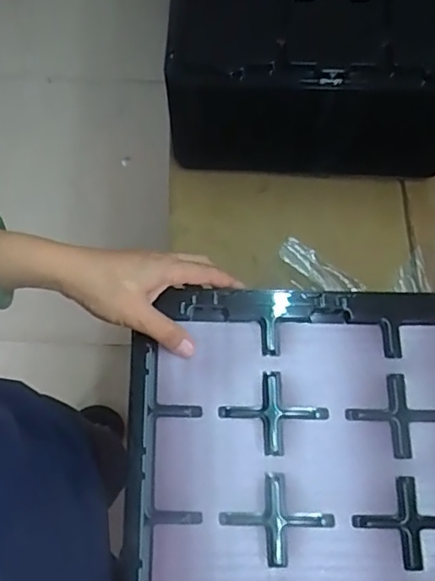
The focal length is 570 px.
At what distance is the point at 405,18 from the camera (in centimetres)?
56.8

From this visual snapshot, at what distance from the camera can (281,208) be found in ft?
2.369

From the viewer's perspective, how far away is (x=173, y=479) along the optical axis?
17.95 inches

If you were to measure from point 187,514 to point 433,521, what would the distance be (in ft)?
0.624

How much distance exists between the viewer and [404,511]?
45.9cm

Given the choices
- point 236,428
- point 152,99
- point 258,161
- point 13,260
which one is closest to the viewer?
point 13,260

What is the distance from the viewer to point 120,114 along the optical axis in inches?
60.12

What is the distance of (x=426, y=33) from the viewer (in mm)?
560

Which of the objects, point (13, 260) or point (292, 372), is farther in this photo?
point (292, 372)

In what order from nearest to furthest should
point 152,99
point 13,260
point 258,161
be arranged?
point 13,260
point 258,161
point 152,99

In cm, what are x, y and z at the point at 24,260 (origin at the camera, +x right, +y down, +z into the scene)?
(-14.6, -2.3, 41.7)

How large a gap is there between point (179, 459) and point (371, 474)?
15.3cm

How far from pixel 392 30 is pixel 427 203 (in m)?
0.243

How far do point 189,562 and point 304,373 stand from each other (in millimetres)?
174

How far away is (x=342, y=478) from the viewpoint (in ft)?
1.521

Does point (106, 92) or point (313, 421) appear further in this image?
point (106, 92)

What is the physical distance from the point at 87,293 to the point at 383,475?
27.5cm

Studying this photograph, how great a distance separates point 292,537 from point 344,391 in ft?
0.396

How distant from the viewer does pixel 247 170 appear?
0.715m

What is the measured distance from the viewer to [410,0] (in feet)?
1.881

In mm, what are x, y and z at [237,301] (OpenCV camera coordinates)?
(17, 9, 492)

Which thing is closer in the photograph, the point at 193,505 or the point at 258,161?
the point at 193,505

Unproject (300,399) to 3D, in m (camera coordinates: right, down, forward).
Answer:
(0.067, 0.090, 0.479)
